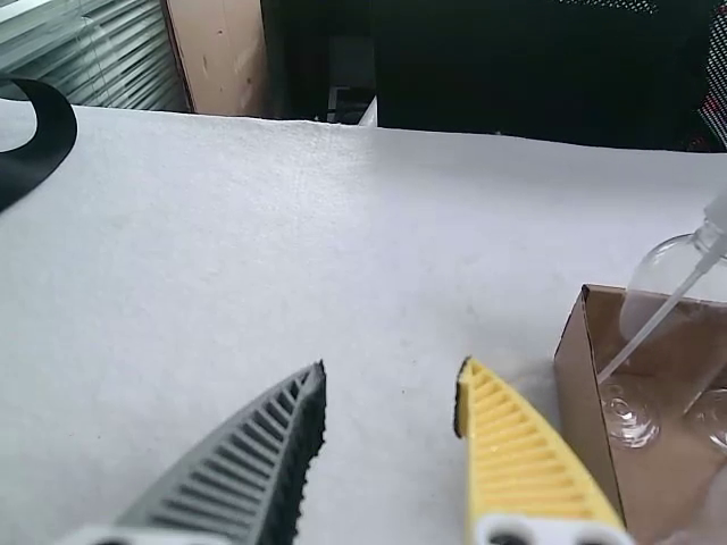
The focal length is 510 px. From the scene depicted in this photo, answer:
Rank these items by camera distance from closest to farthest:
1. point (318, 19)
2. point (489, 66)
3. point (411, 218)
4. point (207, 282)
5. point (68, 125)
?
1. point (207, 282)
2. point (411, 218)
3. point (68, 125)
4. point (489, 66)
5. point (318, 19)

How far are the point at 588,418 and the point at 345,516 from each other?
0.104 meters

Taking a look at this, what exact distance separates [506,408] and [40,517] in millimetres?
198

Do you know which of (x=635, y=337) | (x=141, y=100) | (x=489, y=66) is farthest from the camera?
(x=141, y=100)

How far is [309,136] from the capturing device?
45.1cm

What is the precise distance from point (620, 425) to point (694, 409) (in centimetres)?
3.9

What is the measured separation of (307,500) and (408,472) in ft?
0.146

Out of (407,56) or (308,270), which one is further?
(407,56)

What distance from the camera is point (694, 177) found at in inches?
15.98

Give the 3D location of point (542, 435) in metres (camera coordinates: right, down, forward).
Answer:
(0.035, 0.032, 0.102)

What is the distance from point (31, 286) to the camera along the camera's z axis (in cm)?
30.4

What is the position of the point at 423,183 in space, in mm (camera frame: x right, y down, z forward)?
(46, -70, 396)

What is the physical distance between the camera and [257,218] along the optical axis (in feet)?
1.181

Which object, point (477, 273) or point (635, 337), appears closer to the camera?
point (635, 337)

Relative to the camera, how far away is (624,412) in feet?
0.790

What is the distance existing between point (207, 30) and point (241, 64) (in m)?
0.177

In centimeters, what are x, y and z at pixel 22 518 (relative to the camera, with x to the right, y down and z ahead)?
(-13.7, 9.8, 20.4)

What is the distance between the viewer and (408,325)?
286 mm

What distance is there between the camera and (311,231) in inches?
13.77

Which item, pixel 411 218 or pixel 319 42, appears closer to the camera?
pixel 411 218

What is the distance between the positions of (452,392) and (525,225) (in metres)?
0.155

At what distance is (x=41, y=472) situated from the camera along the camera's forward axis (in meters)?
0.219

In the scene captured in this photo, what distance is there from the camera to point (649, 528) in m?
0.204
